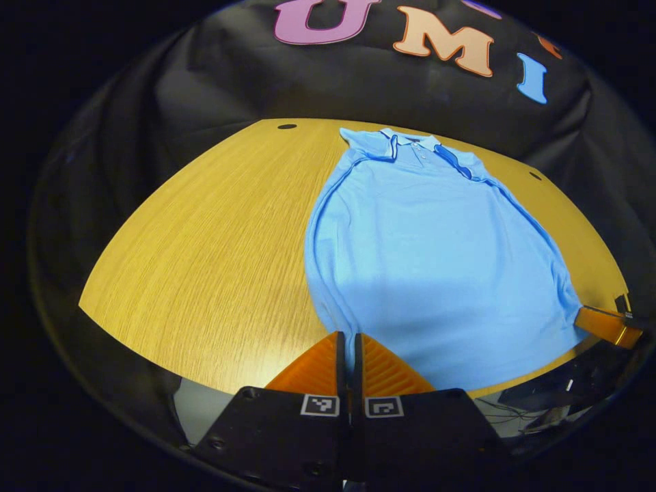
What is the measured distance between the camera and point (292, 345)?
143mm

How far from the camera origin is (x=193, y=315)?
153 millimetres

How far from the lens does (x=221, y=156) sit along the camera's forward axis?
1.241ft

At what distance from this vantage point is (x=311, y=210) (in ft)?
0.817

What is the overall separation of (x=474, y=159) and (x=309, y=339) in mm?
543

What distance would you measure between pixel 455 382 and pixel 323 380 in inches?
4.38

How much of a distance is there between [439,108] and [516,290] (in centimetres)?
64.0

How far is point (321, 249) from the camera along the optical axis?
0.206 metres

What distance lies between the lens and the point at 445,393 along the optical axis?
0.058 metres

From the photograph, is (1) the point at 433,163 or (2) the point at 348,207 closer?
(2) the point at 348,207

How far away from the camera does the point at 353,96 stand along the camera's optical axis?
500mm

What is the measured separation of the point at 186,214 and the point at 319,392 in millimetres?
281

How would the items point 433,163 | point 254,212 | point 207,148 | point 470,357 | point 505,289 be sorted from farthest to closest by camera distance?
point 207,148
point 433,163
point 254,212
point 505,289
point 470,357

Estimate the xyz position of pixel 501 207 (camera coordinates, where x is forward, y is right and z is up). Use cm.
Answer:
(27.0, 28.2, 7.5)

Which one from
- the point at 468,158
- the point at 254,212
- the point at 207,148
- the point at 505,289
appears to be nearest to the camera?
the point at 505,289

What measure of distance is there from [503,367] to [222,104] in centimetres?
89.3

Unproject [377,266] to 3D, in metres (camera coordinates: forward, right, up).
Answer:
(0.192, 0.044, -0.021)

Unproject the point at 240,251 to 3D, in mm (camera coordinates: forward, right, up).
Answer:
(205, -87, -5)

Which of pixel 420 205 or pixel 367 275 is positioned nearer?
pixel 367 275

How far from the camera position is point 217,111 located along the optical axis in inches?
20.11

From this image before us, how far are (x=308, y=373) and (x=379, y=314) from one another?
0.286 ft

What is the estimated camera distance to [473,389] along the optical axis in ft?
0.343
